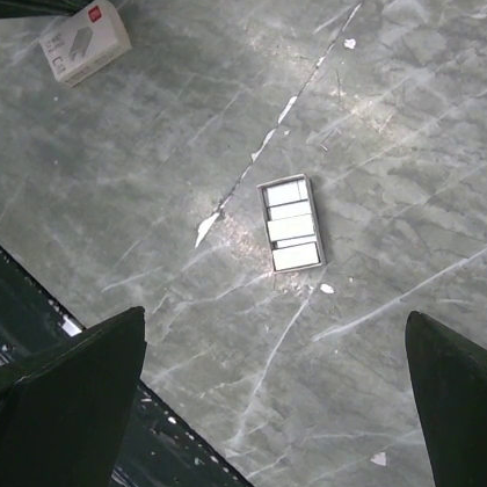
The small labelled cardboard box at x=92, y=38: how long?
5.7 cm
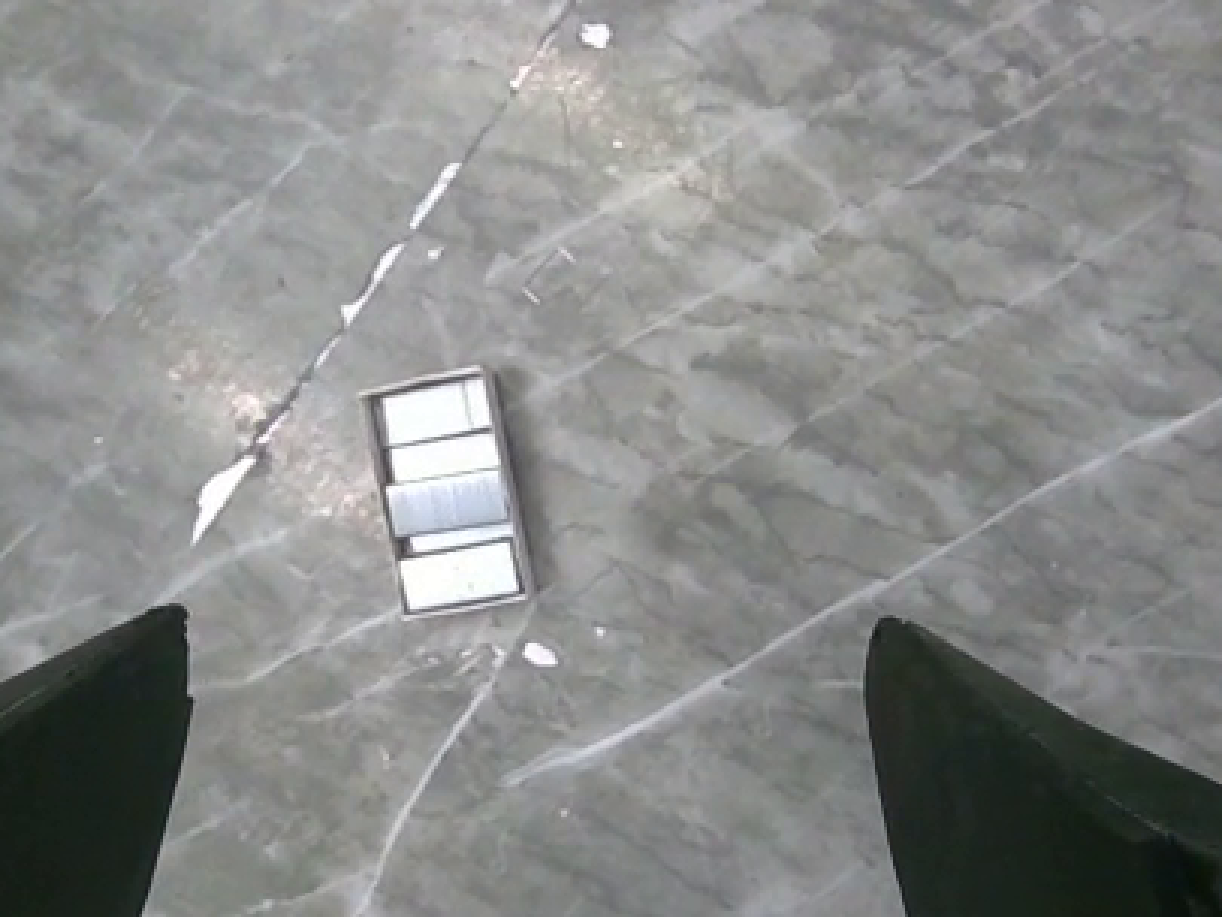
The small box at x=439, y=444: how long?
5.3 cm
